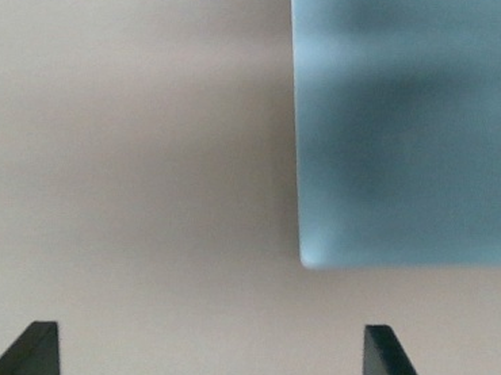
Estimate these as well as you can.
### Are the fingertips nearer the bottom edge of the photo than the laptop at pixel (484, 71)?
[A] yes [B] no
A

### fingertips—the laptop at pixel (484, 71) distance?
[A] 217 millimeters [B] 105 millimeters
A

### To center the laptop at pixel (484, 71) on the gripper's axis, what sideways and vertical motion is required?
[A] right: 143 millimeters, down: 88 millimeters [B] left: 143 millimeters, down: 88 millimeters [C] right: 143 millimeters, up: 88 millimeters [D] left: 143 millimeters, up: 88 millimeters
C

